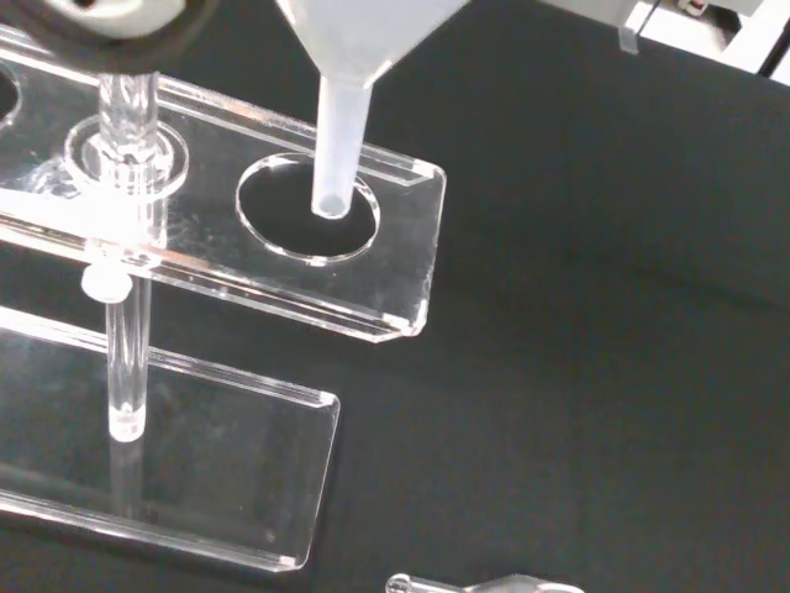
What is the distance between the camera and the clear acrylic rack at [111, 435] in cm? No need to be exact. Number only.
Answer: 37
